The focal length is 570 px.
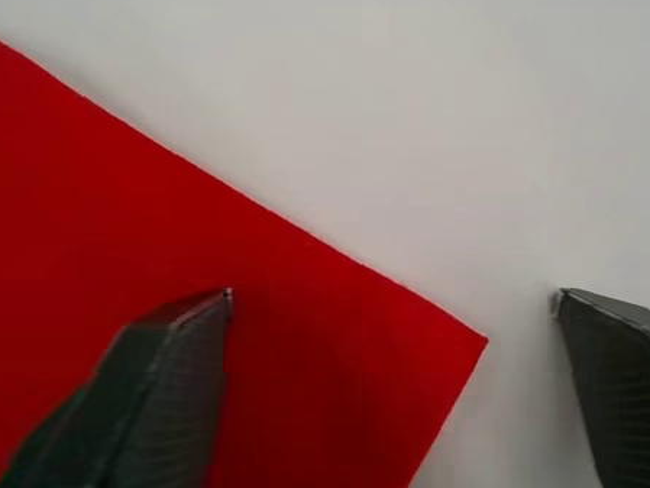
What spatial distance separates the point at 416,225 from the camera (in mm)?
99

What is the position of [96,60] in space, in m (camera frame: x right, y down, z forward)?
(-0.046, -0.037, 0.116)

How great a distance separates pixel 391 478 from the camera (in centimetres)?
9.3

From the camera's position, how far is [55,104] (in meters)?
0.116

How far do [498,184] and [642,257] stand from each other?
28 mm

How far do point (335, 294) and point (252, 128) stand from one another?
0.035 m

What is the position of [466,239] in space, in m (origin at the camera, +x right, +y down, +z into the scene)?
(0.025, -0.001, 0.098)

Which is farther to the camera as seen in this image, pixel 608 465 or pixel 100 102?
pixel 100 102

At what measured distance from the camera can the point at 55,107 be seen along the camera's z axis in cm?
11.6

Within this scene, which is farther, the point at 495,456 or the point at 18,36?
the point at 18,36

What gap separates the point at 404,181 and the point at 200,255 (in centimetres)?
4.0

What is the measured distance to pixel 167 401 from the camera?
0.224ft

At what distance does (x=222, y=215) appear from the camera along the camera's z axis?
0.345ft

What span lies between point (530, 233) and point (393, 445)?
1.71 inches

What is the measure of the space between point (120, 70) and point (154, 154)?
0.065 feet

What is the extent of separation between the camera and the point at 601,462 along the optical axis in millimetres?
81

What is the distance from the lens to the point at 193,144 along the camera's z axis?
4.25 inches

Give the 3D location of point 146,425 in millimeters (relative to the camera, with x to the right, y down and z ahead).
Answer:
(-19, 20, 62)

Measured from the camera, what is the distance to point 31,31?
0.394ft
